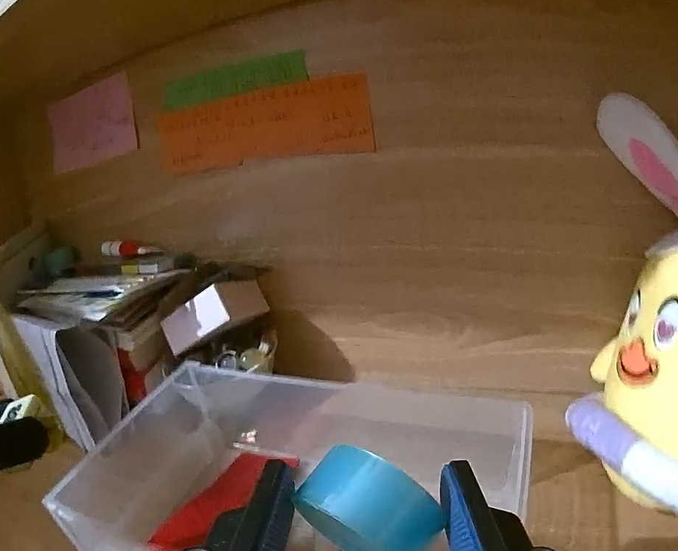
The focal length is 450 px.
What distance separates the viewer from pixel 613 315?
12.56 inches

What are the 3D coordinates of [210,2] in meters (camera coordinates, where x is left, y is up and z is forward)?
(0.098, 0.213, 0.292)

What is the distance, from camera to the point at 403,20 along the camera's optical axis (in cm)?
30.1

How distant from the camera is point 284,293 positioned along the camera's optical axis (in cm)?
42.1

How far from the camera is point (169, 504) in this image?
0.288m

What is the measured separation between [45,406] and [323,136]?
0.368 m

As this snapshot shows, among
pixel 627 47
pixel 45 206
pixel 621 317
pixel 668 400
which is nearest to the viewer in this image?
pixel 668 400

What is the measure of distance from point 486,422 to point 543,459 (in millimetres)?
82

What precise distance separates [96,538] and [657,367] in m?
0.328

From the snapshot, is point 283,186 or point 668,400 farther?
point 283,186

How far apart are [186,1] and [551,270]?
34.7cm

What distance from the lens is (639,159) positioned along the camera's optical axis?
25.3cm

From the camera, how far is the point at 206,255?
0.437 m

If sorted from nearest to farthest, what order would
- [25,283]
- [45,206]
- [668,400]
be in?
1. [668,400]
2. [25,283]
3. [45,206]

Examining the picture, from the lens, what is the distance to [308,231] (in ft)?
1.288

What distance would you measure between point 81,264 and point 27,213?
13.1 cm

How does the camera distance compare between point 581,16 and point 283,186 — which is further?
point 283,186

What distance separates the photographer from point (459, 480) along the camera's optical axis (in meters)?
0.096

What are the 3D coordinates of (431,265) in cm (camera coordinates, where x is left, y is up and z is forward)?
(-7.5, 0.9, 36.4)

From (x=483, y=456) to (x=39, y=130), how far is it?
0.589 meters

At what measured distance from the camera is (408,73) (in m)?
0.316

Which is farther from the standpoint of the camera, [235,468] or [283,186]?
[283,186]

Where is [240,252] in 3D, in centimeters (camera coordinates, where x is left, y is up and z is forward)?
(9.3, 2.3, 42.2)
